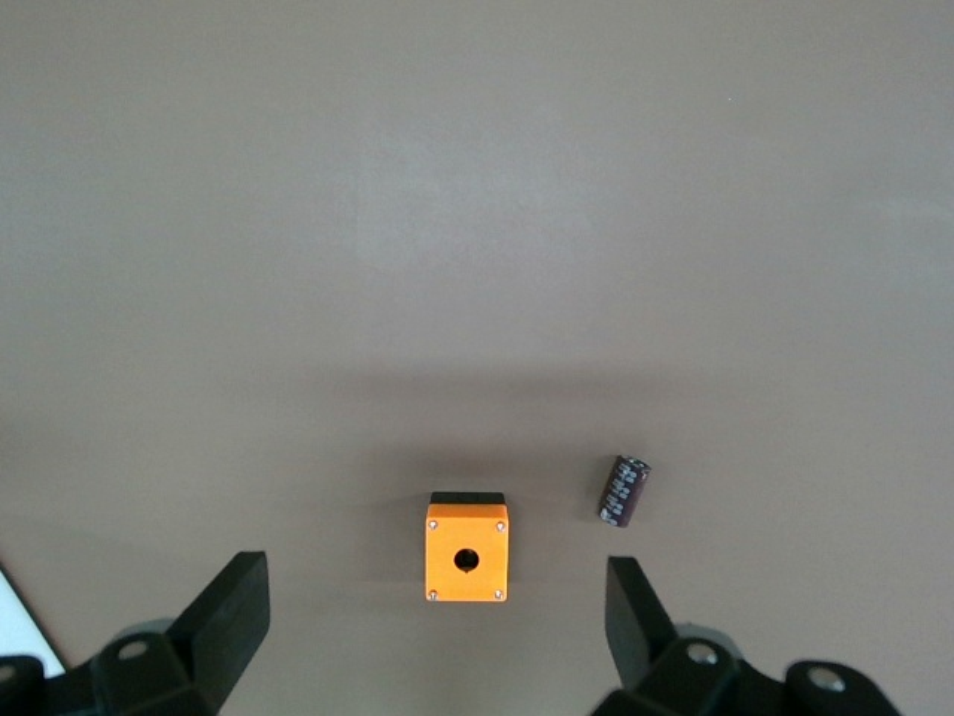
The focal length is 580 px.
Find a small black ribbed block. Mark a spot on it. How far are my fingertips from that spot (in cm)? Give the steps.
Where the fingertips would meet: pixel (442, 570), depth: about 16.4 cm
Small black ribbed block: pixel (625, 492), depth: about 53.5 cm
Ahead = object depth - fingertip depth = 53.5 - 16.4 = 37.1 cm
Right of the fingertips: about 14.5 cm
Down from the fingertips: about 6.3 cm
Total distance = sqrt(ahead^2 + right^2 + down^2) = sqrt(37.1^2 + 14.5^2 + 6.3^2) = 40.3 cm
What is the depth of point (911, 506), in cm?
56.5
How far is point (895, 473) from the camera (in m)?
0.560
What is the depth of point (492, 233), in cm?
52.1
